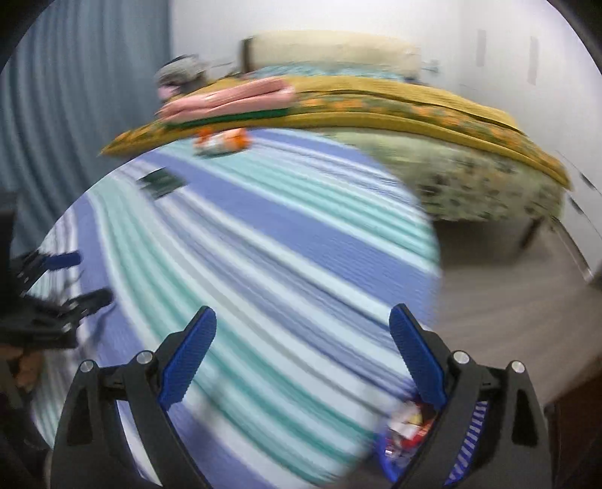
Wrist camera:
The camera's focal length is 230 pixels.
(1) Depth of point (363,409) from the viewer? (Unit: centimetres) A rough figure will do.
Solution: 12
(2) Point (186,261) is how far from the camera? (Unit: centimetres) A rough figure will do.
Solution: 21
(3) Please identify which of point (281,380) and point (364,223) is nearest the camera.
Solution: point (281,380)
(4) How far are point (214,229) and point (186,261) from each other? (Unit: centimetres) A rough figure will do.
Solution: 5
